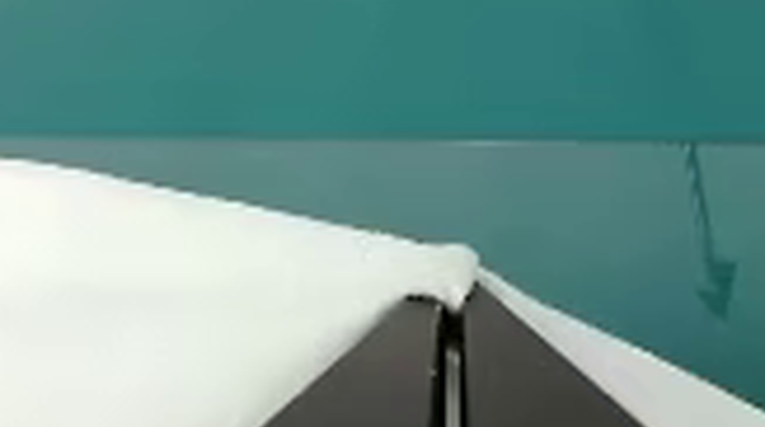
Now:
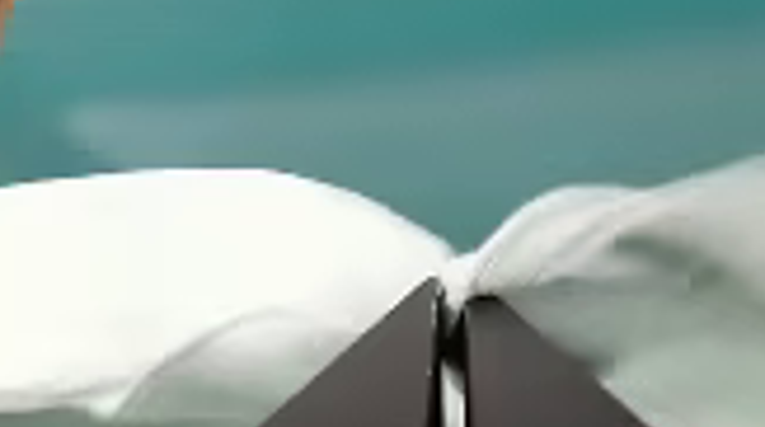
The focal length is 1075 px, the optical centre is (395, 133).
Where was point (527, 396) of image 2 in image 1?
on the gripper
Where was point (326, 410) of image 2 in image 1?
on the gripper
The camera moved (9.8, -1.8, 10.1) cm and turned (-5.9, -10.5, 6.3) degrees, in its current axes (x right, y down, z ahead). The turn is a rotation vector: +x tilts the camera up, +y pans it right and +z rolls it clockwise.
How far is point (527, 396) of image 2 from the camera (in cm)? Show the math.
Same point in image 1: it moves with the camera, so can't triangulate
Depth by eye ≈ 12.2 cm
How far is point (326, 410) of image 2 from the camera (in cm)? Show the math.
Same point in image 1: it moves with the camera, so can't triangulate
Depth by eye ≈ 11.8 cm
